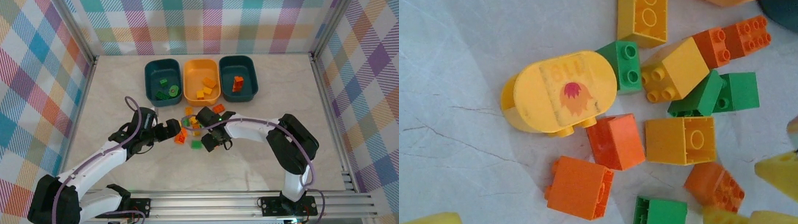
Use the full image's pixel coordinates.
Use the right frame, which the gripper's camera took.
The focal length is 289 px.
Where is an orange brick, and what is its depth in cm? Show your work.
Location: (581, 187)
Edge pixels: (572, 214), (585, 161)
Apparent size = sqrt((585 - 572)^2 + (214 - 161)^2) = 55 px
Actual size: about 3.1 cm
Depth = focal length * actual size / apparent size = 289 * 3.1 / 55 = 16.3 cm
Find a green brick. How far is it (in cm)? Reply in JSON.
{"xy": [660, 219], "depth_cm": 20.7}
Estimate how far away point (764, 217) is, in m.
0.084
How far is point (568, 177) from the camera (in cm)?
16.9
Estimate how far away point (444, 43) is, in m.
0.155
